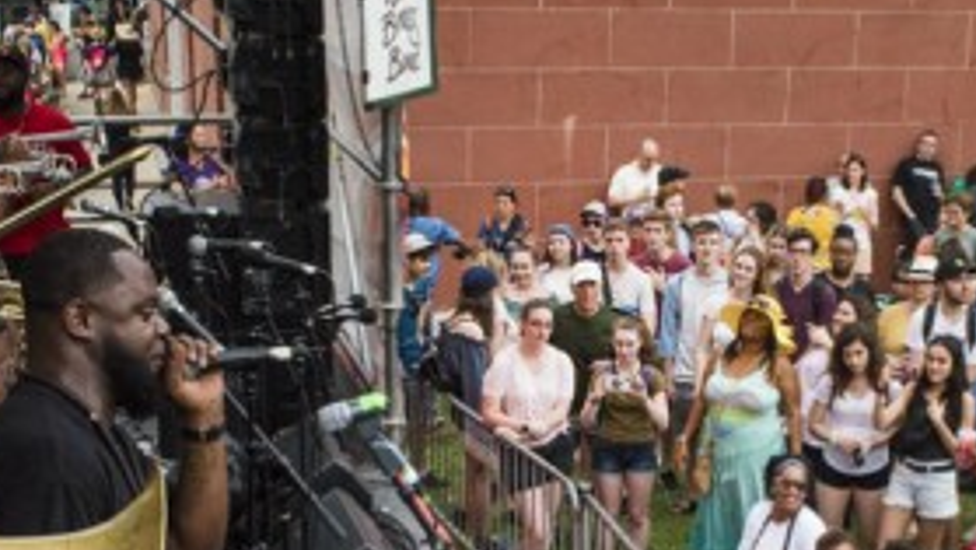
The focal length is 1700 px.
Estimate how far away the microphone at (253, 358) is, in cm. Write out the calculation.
Opposite edges: (205, 360), (303, 354)
Real size across the line of sight ≈ 29.8 cm
Size in pixels = √((303 - 205)² + (360 - 354)²) = 98 px
Depth = focal length × real size / size in pixels = 1700 × 29.8 / 98 = 516.9 cm
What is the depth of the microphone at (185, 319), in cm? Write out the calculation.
Opposite edges: (159, 287), (216, 345)
Real size across the line of sight ≈ 24.9 cm
Size in pixels = √((216 - 159)² + (345 - 287)²) = 81 px
Depth = focal length × real size / size in pixels = 1700 × 24.9 / 81 = 522.6 cm
